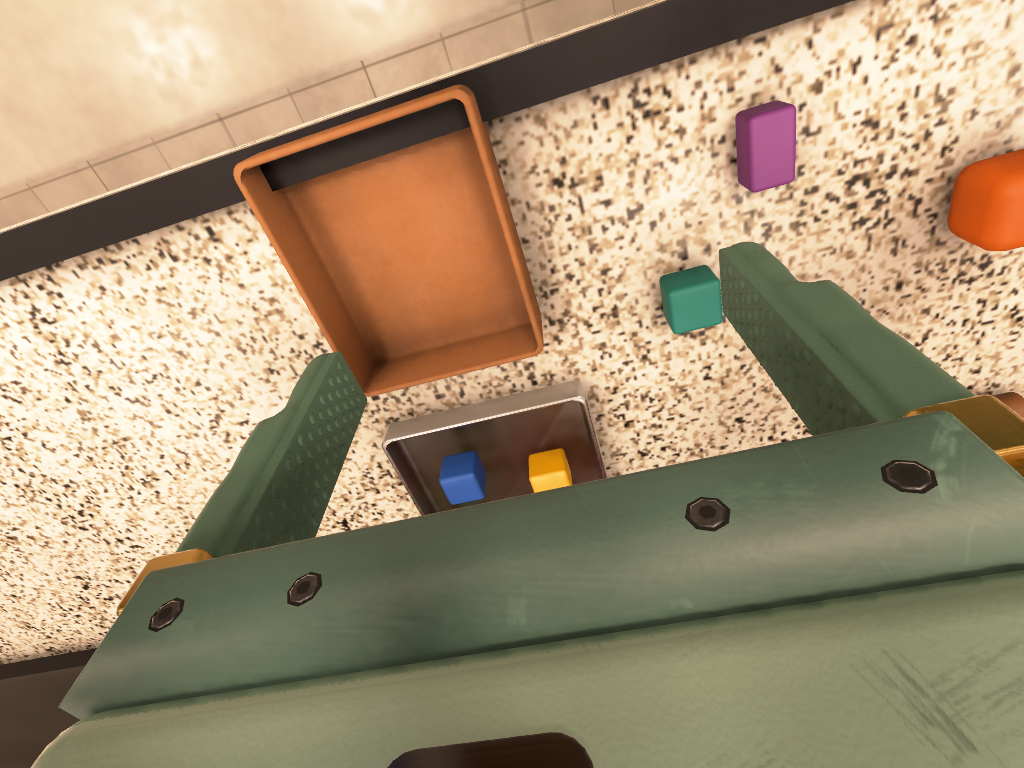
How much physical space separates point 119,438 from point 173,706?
0.591 m

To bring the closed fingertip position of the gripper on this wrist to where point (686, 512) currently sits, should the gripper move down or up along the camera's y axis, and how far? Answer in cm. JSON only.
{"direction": "down", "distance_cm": 3.0}

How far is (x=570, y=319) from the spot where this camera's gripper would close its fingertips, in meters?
0.299

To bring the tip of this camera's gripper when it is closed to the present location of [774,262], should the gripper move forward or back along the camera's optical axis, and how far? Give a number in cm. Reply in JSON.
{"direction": "back", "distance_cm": 2.9}

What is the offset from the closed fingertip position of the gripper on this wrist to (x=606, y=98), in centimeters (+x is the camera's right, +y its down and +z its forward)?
(6.0, -17.8, 19.7)

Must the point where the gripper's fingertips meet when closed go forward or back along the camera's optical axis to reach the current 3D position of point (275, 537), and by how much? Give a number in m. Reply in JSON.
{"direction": "back", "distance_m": 0.045}

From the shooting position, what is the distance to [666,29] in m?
0.307

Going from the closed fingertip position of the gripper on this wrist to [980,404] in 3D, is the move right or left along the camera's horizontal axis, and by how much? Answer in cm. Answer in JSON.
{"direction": "right", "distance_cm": 6.1}

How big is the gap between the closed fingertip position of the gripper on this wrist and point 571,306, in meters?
0.294

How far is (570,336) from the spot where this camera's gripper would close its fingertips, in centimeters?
30.8

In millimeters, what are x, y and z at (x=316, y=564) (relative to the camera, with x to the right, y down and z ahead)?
(-26, 24, 69)

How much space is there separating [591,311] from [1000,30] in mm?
313

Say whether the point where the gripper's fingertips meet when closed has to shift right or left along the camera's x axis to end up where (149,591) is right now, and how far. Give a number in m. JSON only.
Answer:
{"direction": "left", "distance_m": 0.056}

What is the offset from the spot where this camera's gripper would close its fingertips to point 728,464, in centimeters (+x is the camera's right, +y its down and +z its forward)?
(2.2, 2.5, -9.0)

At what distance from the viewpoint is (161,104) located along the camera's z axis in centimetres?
116.8

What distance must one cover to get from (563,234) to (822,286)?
311 mm

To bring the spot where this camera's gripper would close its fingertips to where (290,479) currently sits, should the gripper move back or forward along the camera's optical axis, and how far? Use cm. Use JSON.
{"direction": "back", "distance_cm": 3.6}

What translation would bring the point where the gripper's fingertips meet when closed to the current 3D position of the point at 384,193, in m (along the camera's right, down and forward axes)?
(-0.099, -0.125, 0.229)

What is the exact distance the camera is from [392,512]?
58.6cm

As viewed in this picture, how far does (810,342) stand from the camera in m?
0.096
